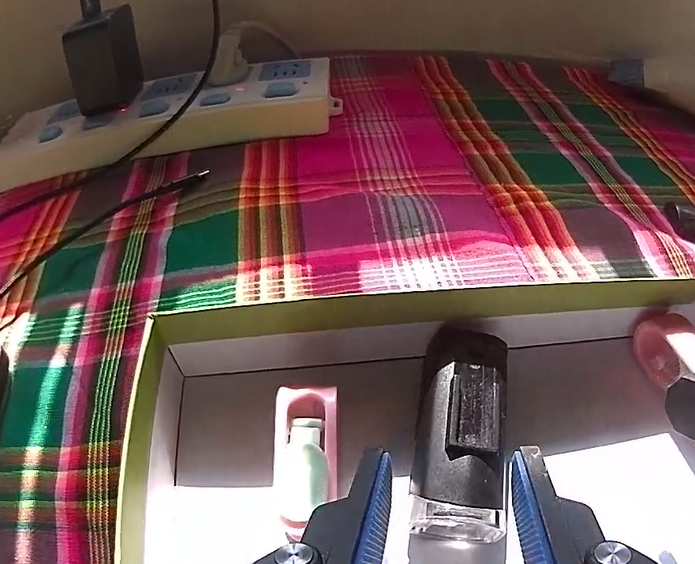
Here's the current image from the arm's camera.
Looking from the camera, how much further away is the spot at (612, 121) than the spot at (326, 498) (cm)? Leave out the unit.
20.0
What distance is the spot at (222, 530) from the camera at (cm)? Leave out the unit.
13.2
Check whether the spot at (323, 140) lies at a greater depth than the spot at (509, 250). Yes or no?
yes
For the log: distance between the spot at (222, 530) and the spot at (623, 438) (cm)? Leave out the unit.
13.9
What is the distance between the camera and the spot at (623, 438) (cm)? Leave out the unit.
14.4
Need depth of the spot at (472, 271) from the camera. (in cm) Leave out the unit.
20.6
